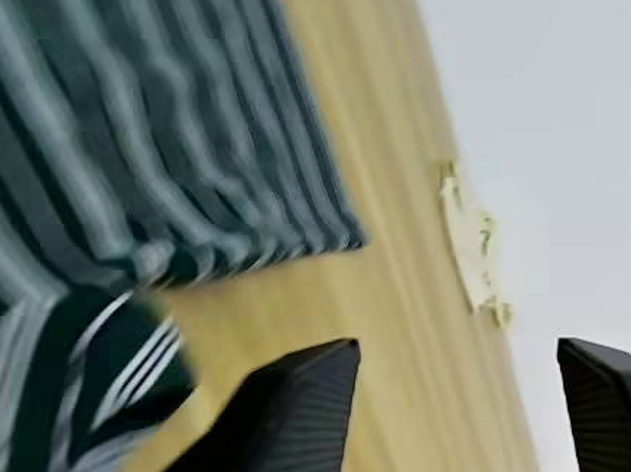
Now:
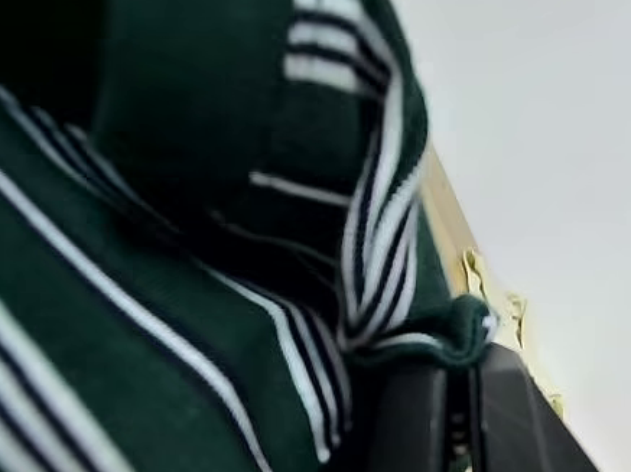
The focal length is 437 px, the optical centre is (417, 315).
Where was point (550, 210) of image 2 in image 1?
[507, 126]
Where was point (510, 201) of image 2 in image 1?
[476, 113]
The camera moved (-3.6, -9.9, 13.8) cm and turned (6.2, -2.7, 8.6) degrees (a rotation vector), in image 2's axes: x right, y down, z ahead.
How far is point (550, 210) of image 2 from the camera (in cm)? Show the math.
Match in image 1: (507, 126)
Lens distortion: small
With the camera's turn undone = (507, 126) rotated by (-6.2, 2.7, -8.6) degrees = (499, 166)
Parallax in x = 499 − 550 = -51 px
Pixels from centre = 499 − 417 = 82 px
Depth = (focal length × move right − pixels from centre × move ahead) / parallax = (437 × (-3.6) − 82 × 13.8) / (-51) = (-1573.2 − 1131.6) / (-51) = -2704.8 / (-51) = 53.0 cm
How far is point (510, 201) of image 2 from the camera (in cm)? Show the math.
Match in image 1: (476, 113)
Lens distortion: small
With the camera's turn undone = (476, 113) rotated by (-6.2, 2.7, -8.6) degrees = (468, 159)
Parallax in x = 468 − 510 = -42 px
Pixels from centre = 468 − 417 = 51 px
Depth = (focal length × move right − pixels from centre × move ahead) / parallax = (437 × (-3.6) − 51 × 13.8) / (-42) = (-1573.2 − 703.8) / (-42) = -2277 / (-42) = 54.2 cm
